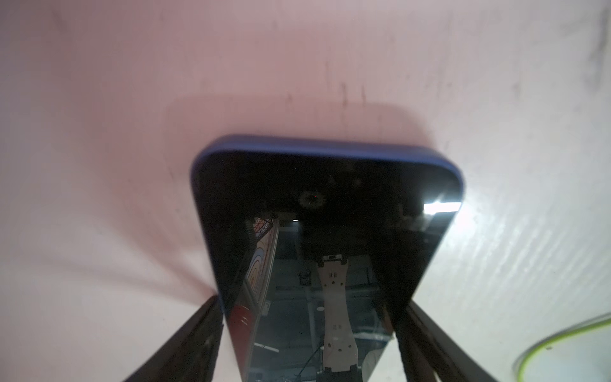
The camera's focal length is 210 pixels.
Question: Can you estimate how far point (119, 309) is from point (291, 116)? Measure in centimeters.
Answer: Around 11.0 cm.

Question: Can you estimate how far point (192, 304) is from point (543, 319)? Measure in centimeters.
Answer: Around 16.5 cm.

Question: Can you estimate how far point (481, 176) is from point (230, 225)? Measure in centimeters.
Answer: Around 7.6 cm.

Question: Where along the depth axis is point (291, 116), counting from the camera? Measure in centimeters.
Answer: Around 5.4 cm.

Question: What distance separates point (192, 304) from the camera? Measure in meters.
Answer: Around 0.092 m.

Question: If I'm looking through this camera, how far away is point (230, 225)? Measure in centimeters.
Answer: Around 6.4 cm.

